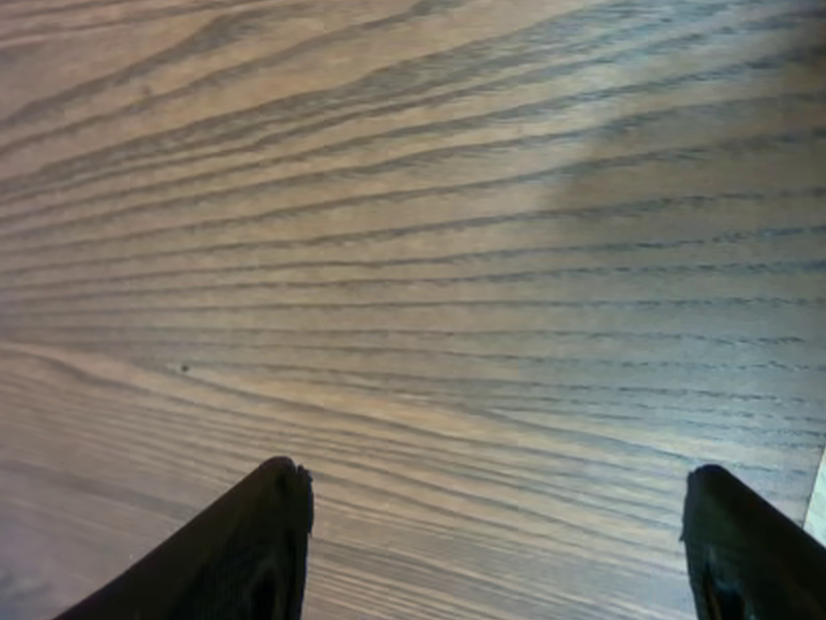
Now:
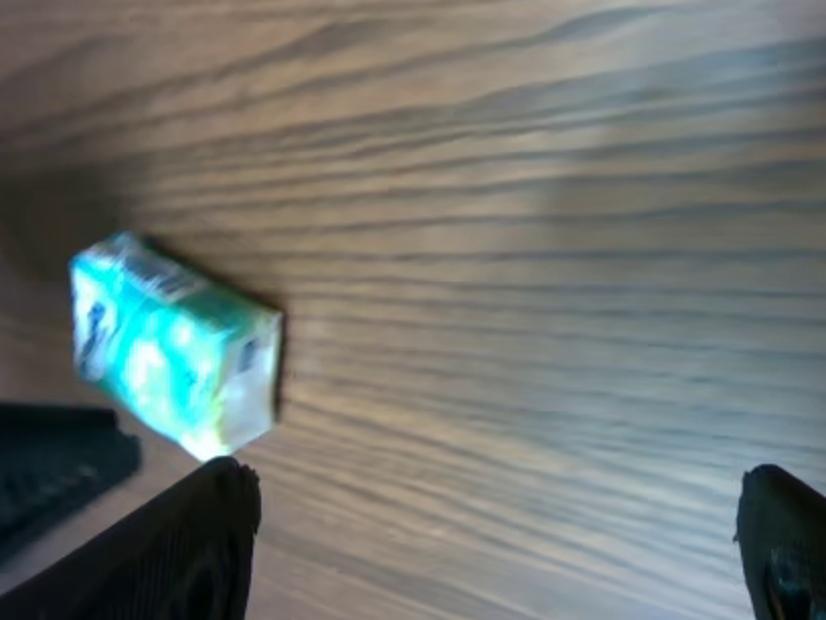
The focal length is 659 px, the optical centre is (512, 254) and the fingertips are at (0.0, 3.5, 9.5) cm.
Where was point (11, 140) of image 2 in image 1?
out of view
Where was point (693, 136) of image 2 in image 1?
[560, 97]
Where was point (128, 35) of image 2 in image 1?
[34, 45]
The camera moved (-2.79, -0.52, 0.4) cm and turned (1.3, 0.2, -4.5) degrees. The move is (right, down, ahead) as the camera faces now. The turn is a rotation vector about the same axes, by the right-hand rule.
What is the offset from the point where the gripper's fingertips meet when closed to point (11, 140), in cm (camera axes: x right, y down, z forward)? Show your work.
Match in image 1: out of view, so can't triangulate
Estimated depth ≈ 25.2 cm
Right of the camera ≈ -19.4 cm
Down from the camera ≈ -4.4 cm
Offset = (right, down, depth) − fingertips = (-19.4, -4.4, 25.2) − (0.0, 3.5, 9.5) = (-19.4, -7.9, 15.7) cm
Is that point where the fingertips would close? no
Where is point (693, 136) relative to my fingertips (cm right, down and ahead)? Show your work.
Match in image 1: (560, 97)
Lens distortion: small
With the camera's turn undone = (560, 97) rotated by (-1.3, -0.2, 4.5) degrees = (569, 117)
Disparity in x = 569 − 693 = -124 px
Pixels from centre = 569 − 512 = 57 px
Depth = (focal length × move right − pixels from centre × move ahead) / disparity = (659 × (-2.79) − 57 × 0.4) / (-124) = (-1838.61 − 22.8) / (-124) = -1861.41 / (-124) = 15.0 cm
Right of the camera = (x − centre x) × depth / focal length = (693 − 512) × 15.0 / 659 = 4.1 cm
Down from the camera = (y − centre y) × depth / focal length = (136 − 254) × 15.0 / 659 = -2.7 cm
Offset = (right, down, depth) − fingertips = (4.1, -2.7, 15.0) − (0.0, 3.5, 9.5) = (4.1, -6.2, 5.5) cm
Is that point where the fingertips would close? no
